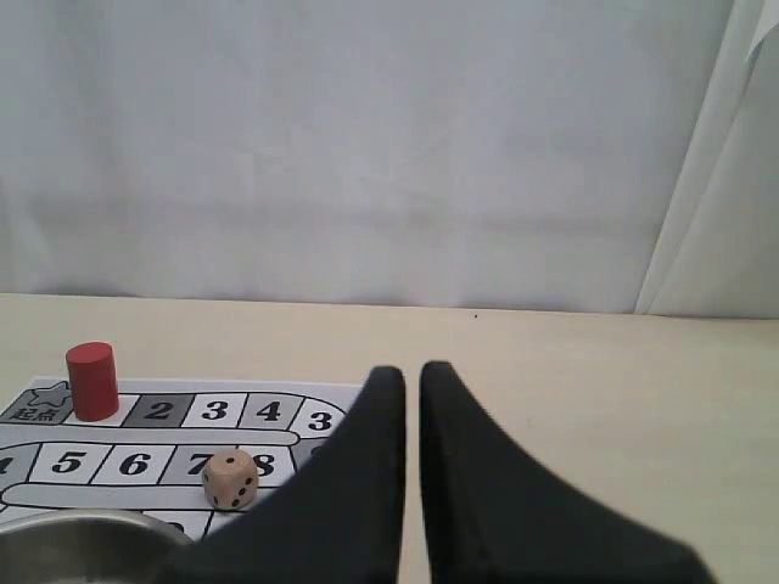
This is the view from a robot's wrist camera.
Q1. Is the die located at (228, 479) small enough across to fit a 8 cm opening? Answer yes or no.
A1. Yes

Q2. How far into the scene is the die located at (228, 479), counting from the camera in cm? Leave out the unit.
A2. 39.9

